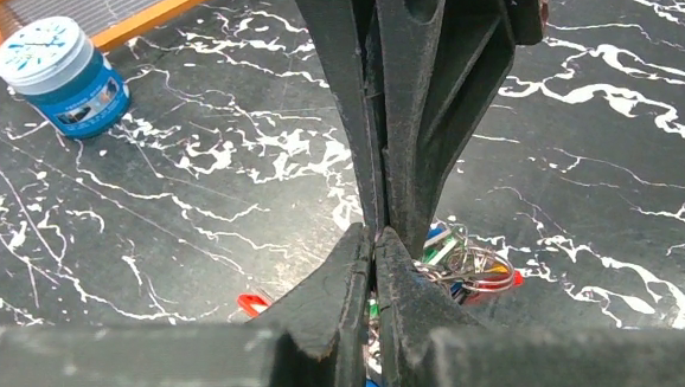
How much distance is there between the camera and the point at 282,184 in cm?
35.0

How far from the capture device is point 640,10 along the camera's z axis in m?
0.368

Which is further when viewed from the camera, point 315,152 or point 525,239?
point 315,152

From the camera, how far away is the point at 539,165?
1.030ft

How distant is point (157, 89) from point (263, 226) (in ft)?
0.589

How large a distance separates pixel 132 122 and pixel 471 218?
0.912 feet

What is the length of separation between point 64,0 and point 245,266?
376 millimetres

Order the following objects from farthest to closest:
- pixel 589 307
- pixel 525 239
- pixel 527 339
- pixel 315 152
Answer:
pixel 315 152 → pixel 525 239 → pixel 589 307 → pixel 527 339

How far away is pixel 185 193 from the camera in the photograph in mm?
364

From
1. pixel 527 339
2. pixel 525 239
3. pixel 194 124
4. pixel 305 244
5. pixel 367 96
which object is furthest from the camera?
pixel 194 124

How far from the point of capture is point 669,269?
262 millimetres

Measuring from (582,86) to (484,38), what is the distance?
23.1 cm

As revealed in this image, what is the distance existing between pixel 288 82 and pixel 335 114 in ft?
0.183

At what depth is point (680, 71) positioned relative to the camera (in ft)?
1.081

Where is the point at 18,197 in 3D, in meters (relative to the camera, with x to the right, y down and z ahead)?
(-0.241, 0.002, 0.398)

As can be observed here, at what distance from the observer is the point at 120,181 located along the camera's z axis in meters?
0.384

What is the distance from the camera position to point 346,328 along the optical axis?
0.073m

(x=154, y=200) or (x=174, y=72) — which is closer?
(x=154, y=200)

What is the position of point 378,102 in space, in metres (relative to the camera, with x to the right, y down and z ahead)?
(0.010, -0.025, 0.137)

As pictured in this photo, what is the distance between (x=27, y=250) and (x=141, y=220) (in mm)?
82

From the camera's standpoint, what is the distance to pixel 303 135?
37.0cm

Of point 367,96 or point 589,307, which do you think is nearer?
point 367,96

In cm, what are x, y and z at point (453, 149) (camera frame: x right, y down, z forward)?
(3.6, -1.4, 16.5)
